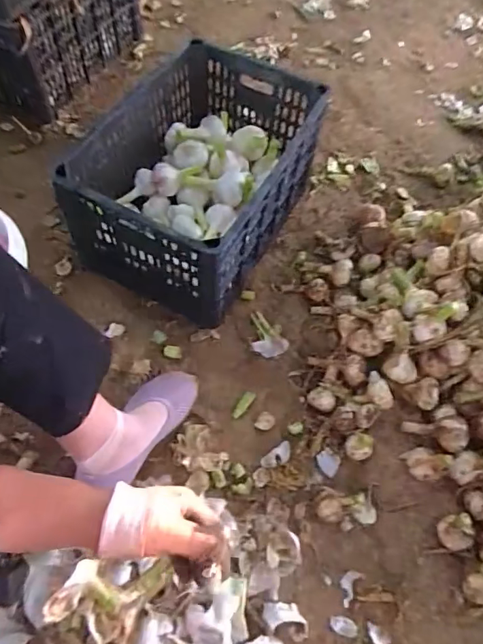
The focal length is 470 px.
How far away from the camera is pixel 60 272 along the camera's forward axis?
0.898 meters

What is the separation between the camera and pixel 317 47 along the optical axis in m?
1.395

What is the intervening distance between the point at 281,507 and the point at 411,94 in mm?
1185

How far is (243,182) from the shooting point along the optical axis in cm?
88.4

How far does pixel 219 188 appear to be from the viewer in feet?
2.930

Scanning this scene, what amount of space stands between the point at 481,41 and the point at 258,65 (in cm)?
102.8

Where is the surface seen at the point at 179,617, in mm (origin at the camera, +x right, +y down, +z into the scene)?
(-81, 382, 611)

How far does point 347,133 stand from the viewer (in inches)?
47.53

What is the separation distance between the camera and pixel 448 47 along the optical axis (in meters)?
1.483

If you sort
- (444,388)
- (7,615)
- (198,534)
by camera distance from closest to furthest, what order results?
(198,534)
(7,615)
(444,388)

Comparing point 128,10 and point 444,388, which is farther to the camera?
point 128,10

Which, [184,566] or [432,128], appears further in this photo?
[432,128]

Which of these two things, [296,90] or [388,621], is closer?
[388,621]

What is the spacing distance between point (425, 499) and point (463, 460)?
0.285 feet

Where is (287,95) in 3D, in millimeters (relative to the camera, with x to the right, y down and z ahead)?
(90, -441, 922)

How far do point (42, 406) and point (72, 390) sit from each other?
37mm

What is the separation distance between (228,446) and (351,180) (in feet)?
2.233

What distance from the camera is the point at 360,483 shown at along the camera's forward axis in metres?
0.750

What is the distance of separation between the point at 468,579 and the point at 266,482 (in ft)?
1.011

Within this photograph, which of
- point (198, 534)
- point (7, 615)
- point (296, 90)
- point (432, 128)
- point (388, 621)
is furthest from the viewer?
point (432, 128)

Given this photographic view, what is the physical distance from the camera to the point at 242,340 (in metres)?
0.865

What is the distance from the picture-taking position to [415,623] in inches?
26.04

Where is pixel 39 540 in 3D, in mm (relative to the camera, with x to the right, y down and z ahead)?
(-168, 182, 394)
